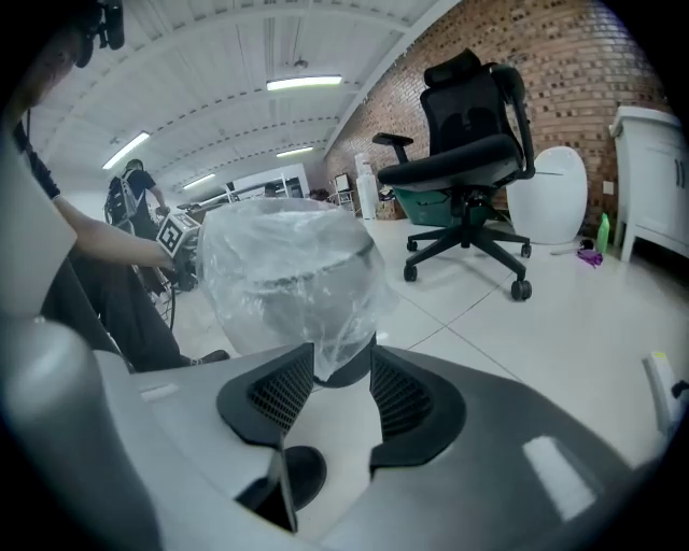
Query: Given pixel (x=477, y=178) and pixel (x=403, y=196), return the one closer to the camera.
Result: Pixel (x=477, y=178)
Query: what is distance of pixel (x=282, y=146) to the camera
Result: ~4435 mm
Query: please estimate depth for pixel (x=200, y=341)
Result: ~514 mm
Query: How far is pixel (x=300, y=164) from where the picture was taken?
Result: ~5305 mm
